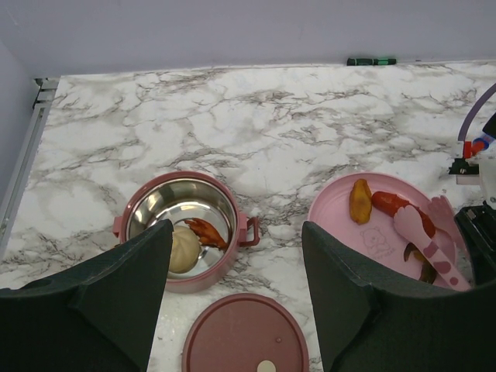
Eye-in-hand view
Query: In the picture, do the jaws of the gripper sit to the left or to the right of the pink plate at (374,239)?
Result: left
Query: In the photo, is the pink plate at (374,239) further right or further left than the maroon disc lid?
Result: right
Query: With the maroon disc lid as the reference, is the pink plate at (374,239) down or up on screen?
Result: up
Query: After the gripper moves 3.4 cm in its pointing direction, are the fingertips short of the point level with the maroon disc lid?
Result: No.
